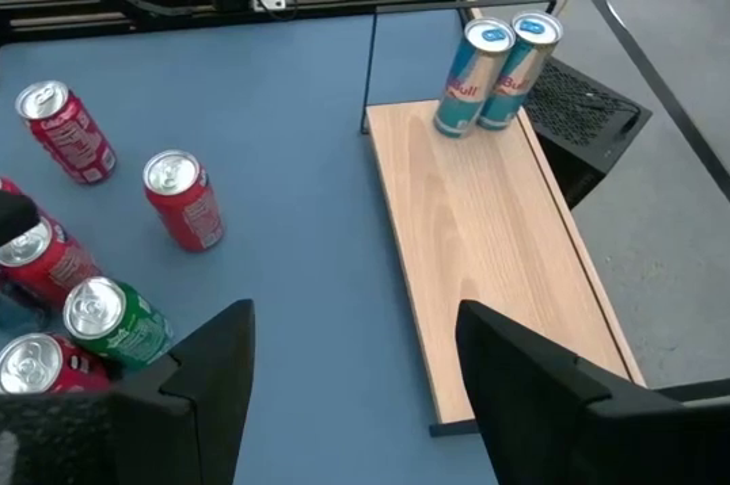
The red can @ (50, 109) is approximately 60 millimetres in width.
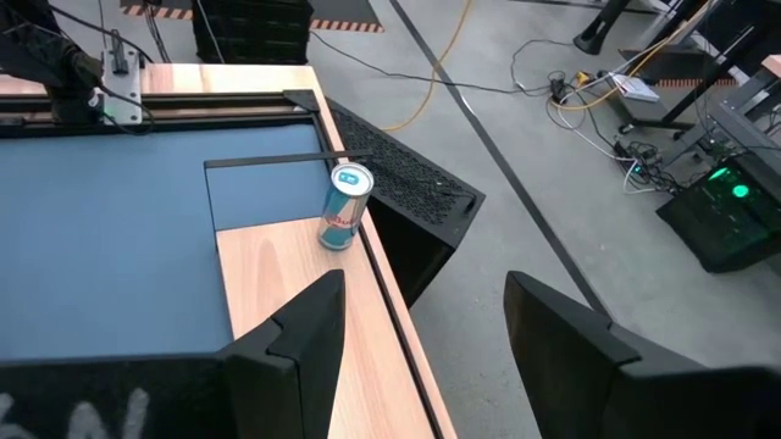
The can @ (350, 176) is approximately 49 millimetres in width.
